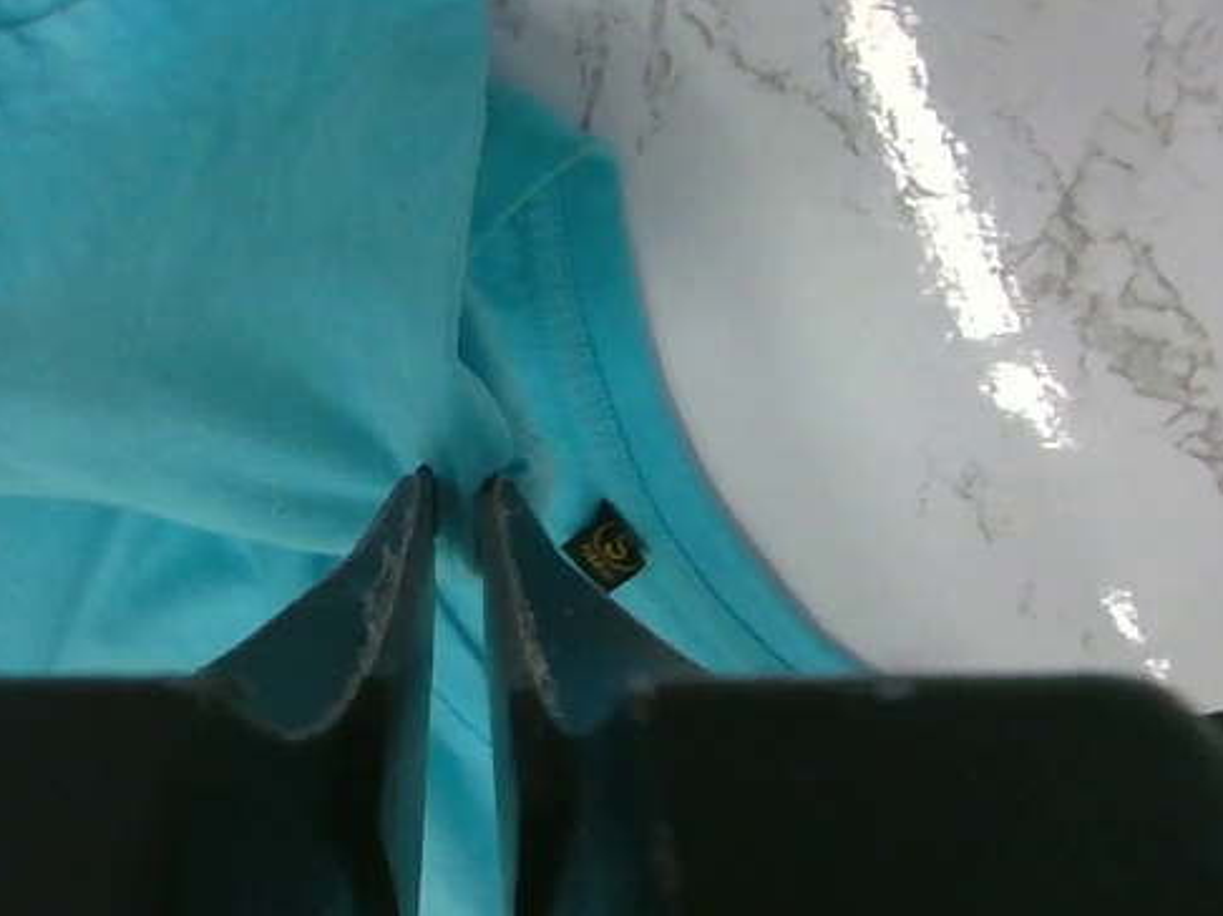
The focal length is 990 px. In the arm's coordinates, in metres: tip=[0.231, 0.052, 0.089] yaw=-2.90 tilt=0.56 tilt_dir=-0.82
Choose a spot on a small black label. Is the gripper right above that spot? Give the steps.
Small black label: at (605, 547)
Spot straight below the gripper: (491, 438)
Offset right in the image ≈ 0.013 m
Offset up in the image ≈ -0.053 m
Image right, in the arm's axes = (cos(yaw), sin(yaw)) = (cos(-2.90), sin(-2.90)) = (-0.971, -0.239)
Image up, in the arm's axes = (-sin(yaw), cos(yaw)) = (0.239, -0.971)
Move = offset right × image right + offset up × image up = 0.013 × (-0.971, -0.239) + (-0.053) × (0.239, -0.971) = (-0.025, 0.048) m
Target = tip + move = (0.231, 0.052) + (-0.025, 0.048) = (0.206, 0.100) m
Distance to move = √((-0.025)² + 0.048²) = 0.054 m
Lined up (within 0.02 m)? 0.054 ≥ 0.02, so no
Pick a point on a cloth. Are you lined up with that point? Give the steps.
Cloth: at (247, 257)
Spot straight below the gripper: (491, 438)
Offset right in the image ≈ -0.064 m
Offset up in the image ≈ 0.017 m
Image right, in the arm's axes = (cos(yaw), sin(yaw)) = (cos(-2.90), sin(-2.90)) = (-0.971, -0.239)
Image up, in the arm's axes = (-sin(yaw), cos(yaw)) = (0.239, -0.971)
Move = offset right × image right + offset up × image up = -0.064 × (-0.971, -0.239) + 0.017 × (0.239, -0.971) = (0.066, -0.001) m
Target = tip + move = (0.231, 0.052) + (0.066, -0.001) = (0.297, 0.051) m
Distance to move = √(0.066² + (-0.001)²) = 0.066 m
Lined up (within 0.02 m)? 0.066 ≥ 0.02, so no
